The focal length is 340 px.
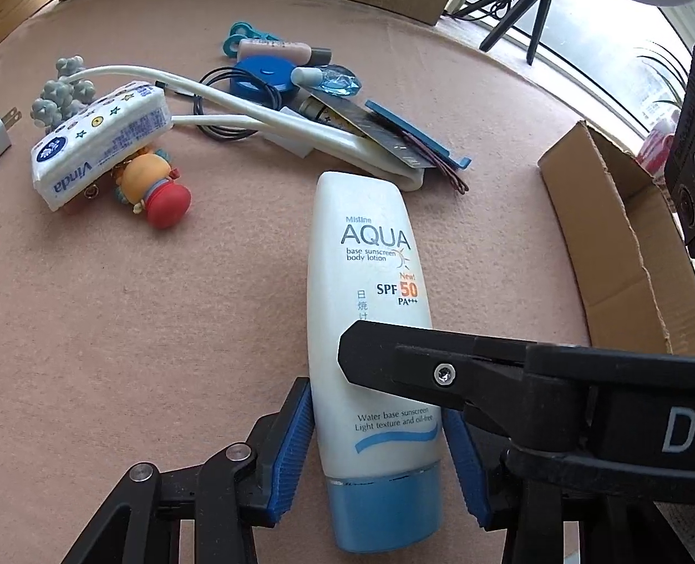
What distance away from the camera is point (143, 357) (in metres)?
0.121

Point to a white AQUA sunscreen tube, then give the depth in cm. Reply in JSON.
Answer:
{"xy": [367, 262], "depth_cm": 11.7}

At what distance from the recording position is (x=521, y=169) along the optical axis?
257mm

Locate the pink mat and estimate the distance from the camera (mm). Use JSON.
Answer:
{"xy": [128, 333], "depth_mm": 122}

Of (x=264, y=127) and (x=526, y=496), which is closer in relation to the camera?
(x=526, y=496)

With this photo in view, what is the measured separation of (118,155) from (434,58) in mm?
318

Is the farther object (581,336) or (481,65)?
(481,65)

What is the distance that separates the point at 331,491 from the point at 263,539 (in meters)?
0.044

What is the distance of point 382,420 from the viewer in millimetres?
99

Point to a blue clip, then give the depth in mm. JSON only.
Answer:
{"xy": [416, 133], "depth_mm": 194}

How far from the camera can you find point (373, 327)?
9.4 centimetres

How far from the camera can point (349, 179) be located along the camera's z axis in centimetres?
13.2

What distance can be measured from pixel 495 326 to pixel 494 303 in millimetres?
14

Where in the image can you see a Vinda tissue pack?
(99, 140)

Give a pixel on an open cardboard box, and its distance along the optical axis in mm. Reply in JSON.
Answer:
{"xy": [628, 252], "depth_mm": 169}

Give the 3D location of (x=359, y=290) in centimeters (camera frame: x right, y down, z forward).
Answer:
(0.4, 0.3, 11.3)

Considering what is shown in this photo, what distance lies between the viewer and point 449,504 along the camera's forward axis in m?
0.129

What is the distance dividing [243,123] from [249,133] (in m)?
0.010

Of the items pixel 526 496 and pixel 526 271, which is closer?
pixel 526 496

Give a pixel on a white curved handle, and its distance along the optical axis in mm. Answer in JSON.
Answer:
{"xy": [266, 113], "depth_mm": 159}

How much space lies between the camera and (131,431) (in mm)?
107

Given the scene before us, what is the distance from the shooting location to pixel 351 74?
212 millimetres

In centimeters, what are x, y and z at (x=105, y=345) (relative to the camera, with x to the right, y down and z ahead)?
(-10.4, 2.5, 11.6)
